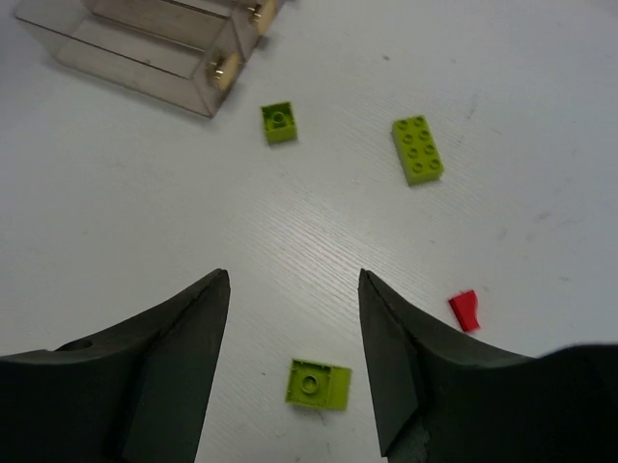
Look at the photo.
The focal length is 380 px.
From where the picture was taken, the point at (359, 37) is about 43.1 cm away.
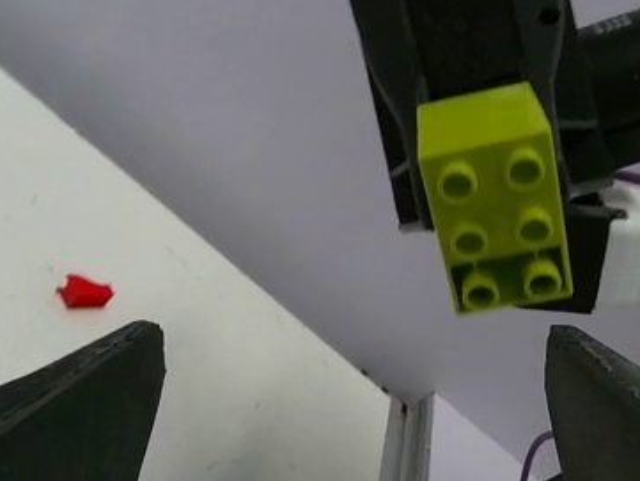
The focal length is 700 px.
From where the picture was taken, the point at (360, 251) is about 72.3 cm away.
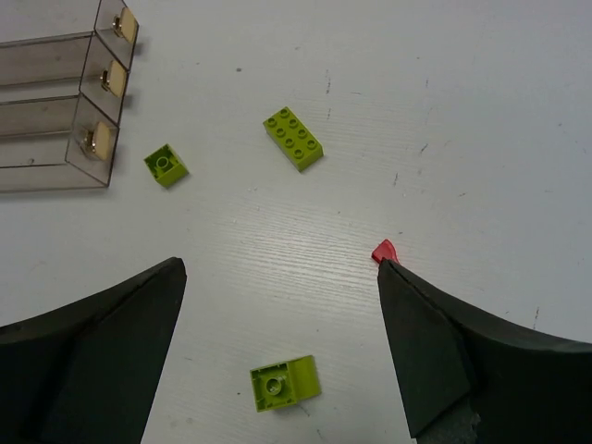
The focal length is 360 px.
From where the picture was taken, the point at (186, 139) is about 41.2 cm away.
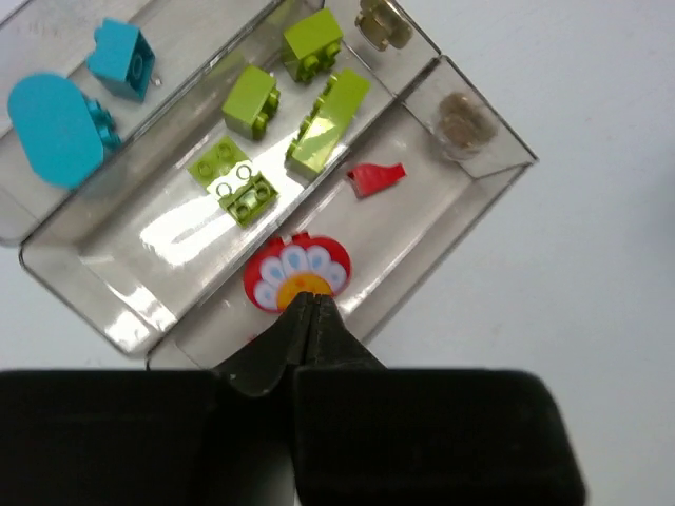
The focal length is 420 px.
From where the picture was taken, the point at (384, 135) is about 28.3 cm away.
